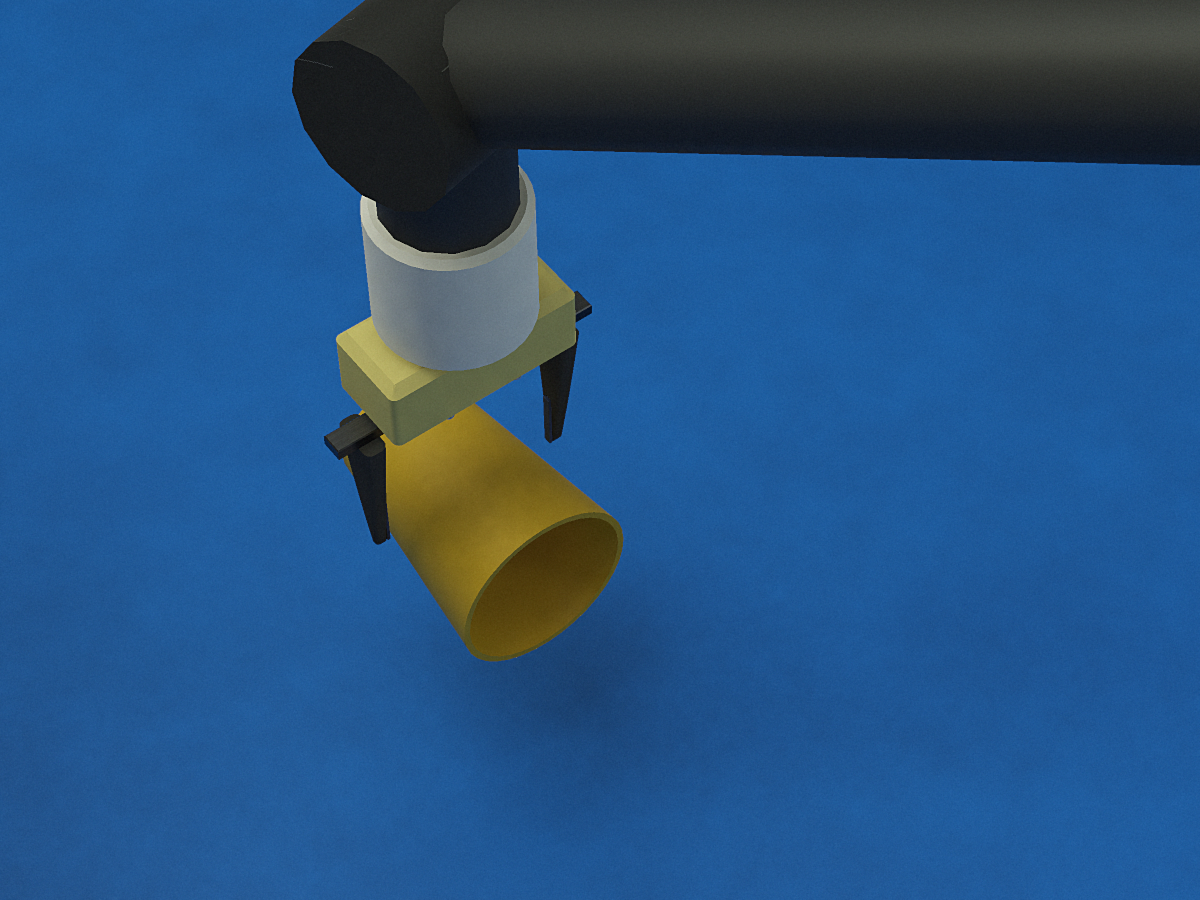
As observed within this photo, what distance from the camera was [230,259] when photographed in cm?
162.0

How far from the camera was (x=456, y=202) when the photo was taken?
111.1 centimetres

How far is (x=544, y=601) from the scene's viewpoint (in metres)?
1.320

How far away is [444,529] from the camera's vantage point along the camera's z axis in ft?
4.154

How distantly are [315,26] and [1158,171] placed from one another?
49.7 cm

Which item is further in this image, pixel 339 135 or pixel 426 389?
pixel 426 389

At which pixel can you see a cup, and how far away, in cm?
(483, 520), 125.7 cm

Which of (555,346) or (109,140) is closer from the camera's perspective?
(555,346)

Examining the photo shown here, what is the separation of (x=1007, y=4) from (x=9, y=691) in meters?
0.689

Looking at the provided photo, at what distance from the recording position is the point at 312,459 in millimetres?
1510

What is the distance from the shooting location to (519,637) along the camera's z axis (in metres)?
1.310

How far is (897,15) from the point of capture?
93.3cm

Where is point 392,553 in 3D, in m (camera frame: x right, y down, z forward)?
(-0.101, 0.050, 1.462)

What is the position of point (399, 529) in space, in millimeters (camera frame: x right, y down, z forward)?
(-86, 34, 1291)

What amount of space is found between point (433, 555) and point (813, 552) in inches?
9.86

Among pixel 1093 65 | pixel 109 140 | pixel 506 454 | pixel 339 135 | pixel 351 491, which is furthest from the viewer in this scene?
pixel 109 140

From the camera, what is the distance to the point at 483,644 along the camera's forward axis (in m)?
1.294

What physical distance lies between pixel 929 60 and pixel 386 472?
439 mm
